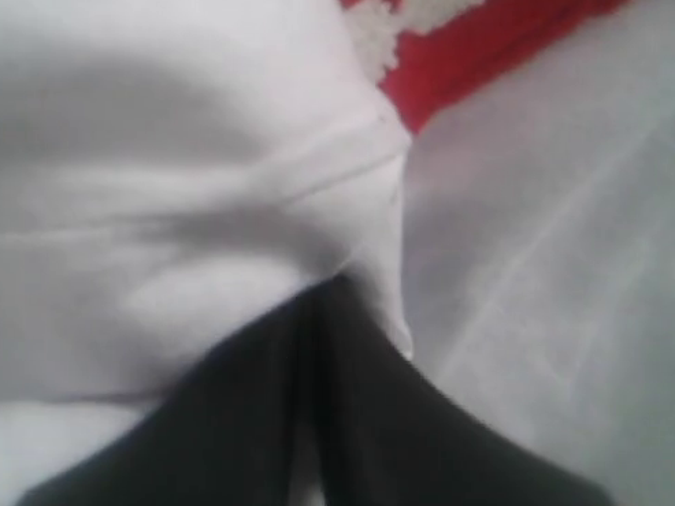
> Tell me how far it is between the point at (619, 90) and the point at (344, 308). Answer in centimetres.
My estimate is 6.2 cm.
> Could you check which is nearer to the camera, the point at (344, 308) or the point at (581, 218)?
Pretty sure it's the point at (344, 308).
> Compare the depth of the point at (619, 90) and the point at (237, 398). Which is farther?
The point at (619, 90), by depth.
